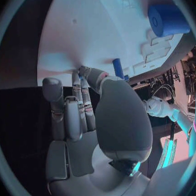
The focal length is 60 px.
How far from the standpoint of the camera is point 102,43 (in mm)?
77

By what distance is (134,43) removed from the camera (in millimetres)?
83

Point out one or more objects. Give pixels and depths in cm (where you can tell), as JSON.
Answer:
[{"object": "board", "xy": [81, 27]}, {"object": "lone peg", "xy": [118, 68], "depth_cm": 10.5}]

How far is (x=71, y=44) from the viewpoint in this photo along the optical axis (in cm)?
6.4

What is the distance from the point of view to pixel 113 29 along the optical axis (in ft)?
0.19

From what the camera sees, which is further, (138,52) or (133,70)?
(133,70)

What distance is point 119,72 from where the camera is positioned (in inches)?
4.11

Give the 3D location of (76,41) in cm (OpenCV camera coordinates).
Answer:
(-2.8, -5.9, 6.3)

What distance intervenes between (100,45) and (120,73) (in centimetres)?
5.4

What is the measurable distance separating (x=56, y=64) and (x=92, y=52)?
0.07m

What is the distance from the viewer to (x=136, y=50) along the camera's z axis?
102 mm

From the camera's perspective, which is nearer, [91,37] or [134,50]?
[91,37]

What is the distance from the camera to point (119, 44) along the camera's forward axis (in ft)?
0.27

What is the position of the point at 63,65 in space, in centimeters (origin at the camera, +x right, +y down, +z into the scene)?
(-6.3, -4.7, 9.3)

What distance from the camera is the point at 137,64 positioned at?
6.37 inches

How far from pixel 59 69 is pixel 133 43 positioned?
0.15 meters

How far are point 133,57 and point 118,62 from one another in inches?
2.48

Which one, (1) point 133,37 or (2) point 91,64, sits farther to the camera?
(2) point 91,64
